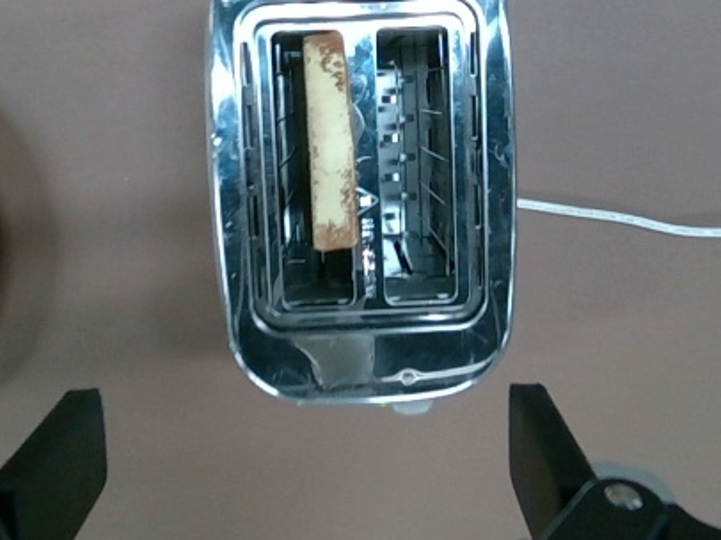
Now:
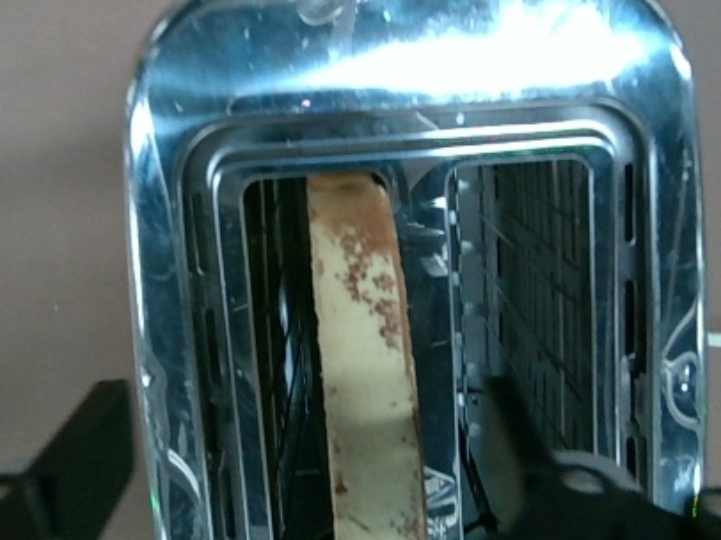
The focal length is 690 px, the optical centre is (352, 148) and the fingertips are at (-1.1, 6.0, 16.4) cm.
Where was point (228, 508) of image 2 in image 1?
[255, 219]
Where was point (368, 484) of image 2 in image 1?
[328, 156]
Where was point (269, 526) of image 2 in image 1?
[278, 233]
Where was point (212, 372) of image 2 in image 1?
[249, 140]
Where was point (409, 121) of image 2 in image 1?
[357, 6]
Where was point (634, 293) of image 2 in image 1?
[476, 103]
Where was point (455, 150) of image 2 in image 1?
[381, 21]
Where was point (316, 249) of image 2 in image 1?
[307, 53]
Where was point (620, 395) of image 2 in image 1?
[469, 158]
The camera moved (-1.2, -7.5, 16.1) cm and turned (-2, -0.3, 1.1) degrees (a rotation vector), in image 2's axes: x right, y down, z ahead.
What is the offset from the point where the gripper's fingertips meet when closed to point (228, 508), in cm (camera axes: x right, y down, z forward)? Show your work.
Match in image 1: (255, 219)
Lens distortion: small
Corrected for the turn = (255, 219) rotated by (2, 0.3, -1.1) degrees = (260, 197)
Disparity in y = 197 - 508 = -311 px
Pixels from centre = 197 - 148 = 49 px
Depth = (focal length × move down - pixels from centre × move ahead) / disparity = (690 × (-7.5) - 49 × 16.1) / (-311) = (-5175 - 788.9) / (-311) = -5963.9 / (-311) = 19.2 cm
Right of the camera = (x - centre x) × depth / focal length = (228 - 352) × 19.2 / 690 = -3.5 cm
Down from the camera = (y - centre y) × depth / focal length = (508 - 148) × 19.2 / 690 = 10.0 cm
From the fingertips = (right, down, depth) - fingertips = (-3.5, 10.0, 19.2) - (-1.1, 6.0, 16.4) = (-2.4, 4.0, 2.8) cm
Is that point where the fingertips would close? no
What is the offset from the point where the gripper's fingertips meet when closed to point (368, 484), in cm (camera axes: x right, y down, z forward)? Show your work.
Match in image 1: (328, 156)
Lens distortion: small
Corrected for the turn = (328, 156) rotated by (2, 0.3, -1.1) degrees = (332, 132)
Disparity in y = 132 - 484 = -352 px
Pixels from centre = 132 - 148 = -16 px
Depth = (focal length × move down - pixels from centre × move ahead) / disparity = (690 × (-7.5) - (-16) × 16.1) / (-352) = (-5175 - (-257.6)) / (-352) = -4917.4 / (-352) = 14.0 cm
Right of the camera = (x - centre x) × depth / focal length = (368 - 352) × 14.0 / 690 = 0.3 cm
Down from the camera = (y - centre y) × depth / focal length = (484 - 148) × 14.0 / 690 = 6.8 cm
From the fingertips = (right, down, depth) - fingertips = (0.3, 6.8, 14.0) - (-1.1, 6.0, 16.4) = (1.4, 0.8, -2.4) cm
Is that point where the fingertips would close? yes
